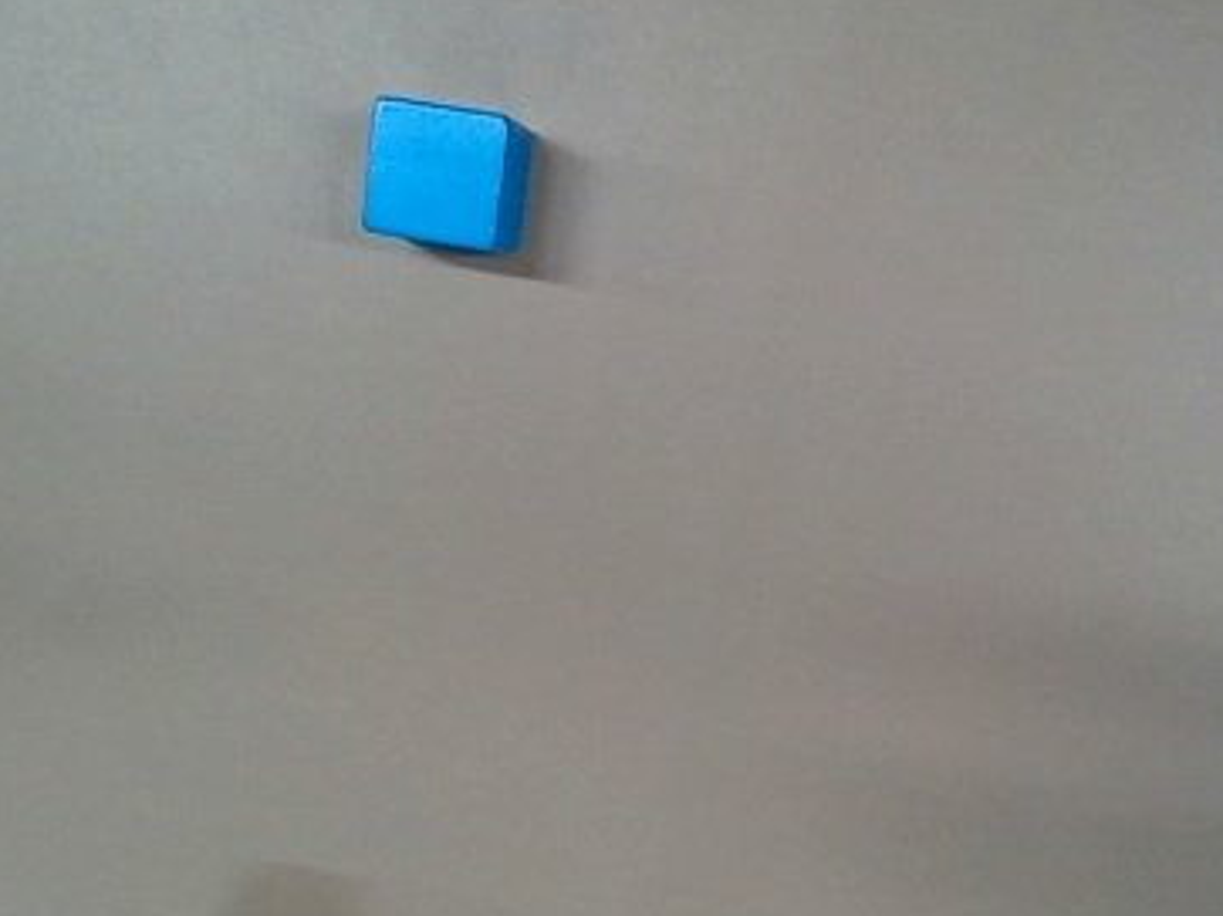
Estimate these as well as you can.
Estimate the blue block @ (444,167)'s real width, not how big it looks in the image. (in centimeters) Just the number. 5.6
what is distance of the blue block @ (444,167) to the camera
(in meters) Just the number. 0.473
